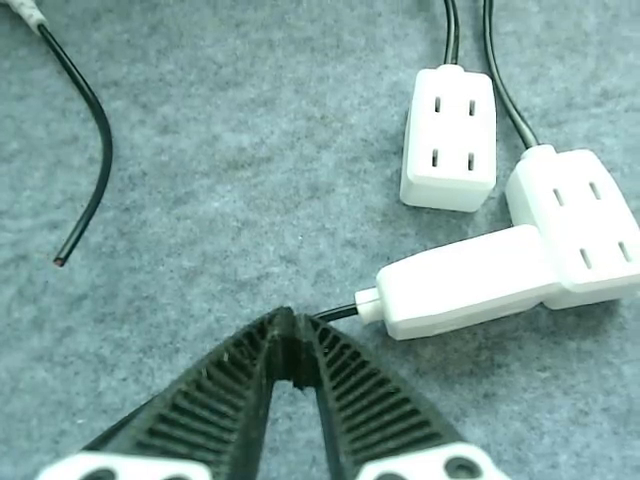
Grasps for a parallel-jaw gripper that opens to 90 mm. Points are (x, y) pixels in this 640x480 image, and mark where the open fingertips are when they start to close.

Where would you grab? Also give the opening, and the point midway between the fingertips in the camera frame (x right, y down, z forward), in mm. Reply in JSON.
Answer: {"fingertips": [[376, 136], [516, 147]], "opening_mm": 52, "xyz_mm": [43, -37, 170]}

